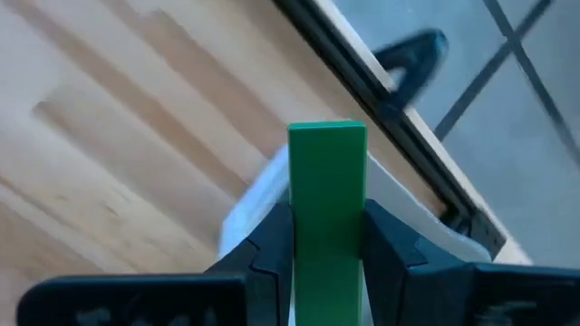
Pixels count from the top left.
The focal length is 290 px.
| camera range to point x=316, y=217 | 9.3 cm |
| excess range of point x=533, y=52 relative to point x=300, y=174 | 162.5 cm |
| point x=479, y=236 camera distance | 32.5 cm |
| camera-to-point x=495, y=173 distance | 168.5 cm |
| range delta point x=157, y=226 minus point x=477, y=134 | -137.5 cm |
